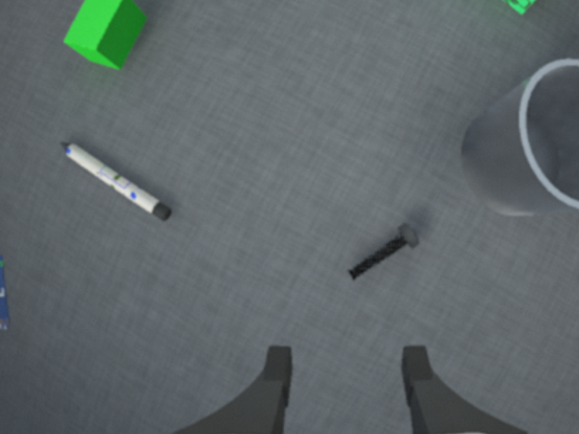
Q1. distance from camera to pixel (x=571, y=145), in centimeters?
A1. 21.3 centimeters

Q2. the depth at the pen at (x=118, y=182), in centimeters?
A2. 24.9 centimeters

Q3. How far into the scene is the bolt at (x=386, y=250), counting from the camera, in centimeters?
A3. 23.2 centimeters

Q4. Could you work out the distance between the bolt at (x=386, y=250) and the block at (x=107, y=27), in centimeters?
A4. 21.1 centimeters

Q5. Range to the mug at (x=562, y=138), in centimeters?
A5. 22.0 centimeters

